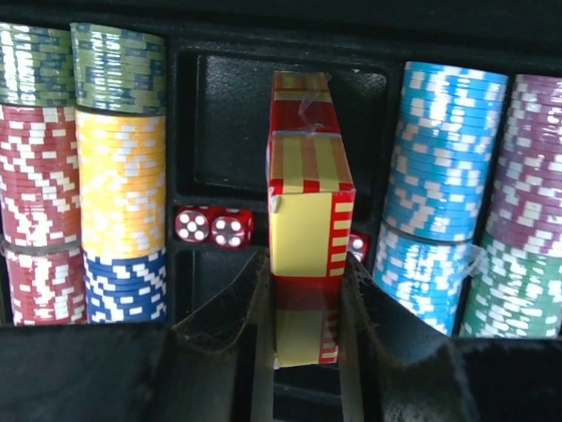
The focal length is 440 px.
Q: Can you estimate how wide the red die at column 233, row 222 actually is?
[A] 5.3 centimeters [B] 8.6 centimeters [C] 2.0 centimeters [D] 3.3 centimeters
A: [C] 2.0 centimeters
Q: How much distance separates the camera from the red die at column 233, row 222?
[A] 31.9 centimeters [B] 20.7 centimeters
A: [B] 20.7 centimeters
